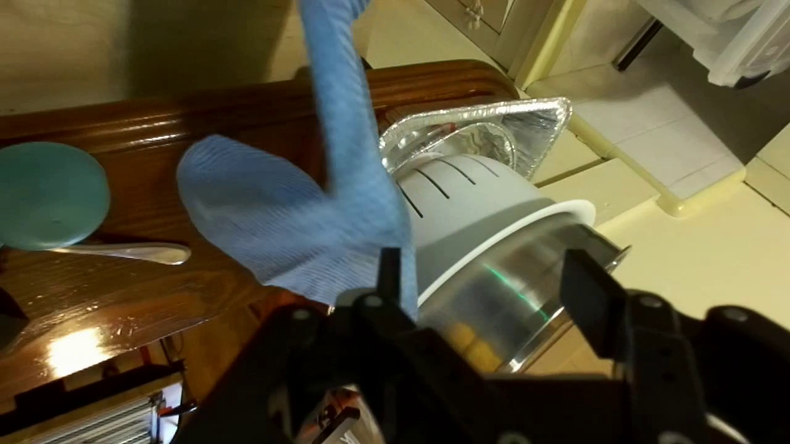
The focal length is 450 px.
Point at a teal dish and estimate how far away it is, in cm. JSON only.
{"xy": [53, 195], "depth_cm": 28.4}
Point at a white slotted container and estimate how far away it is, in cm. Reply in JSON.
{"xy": [463, 197], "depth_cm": 39.5}
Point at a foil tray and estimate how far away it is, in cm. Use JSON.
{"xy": [537, 127], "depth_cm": 47.3}
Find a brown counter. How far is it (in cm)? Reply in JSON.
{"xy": [142, 216], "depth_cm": 34.7}
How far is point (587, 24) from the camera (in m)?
0.78
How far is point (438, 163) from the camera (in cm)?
42.7
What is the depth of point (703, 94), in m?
0.95
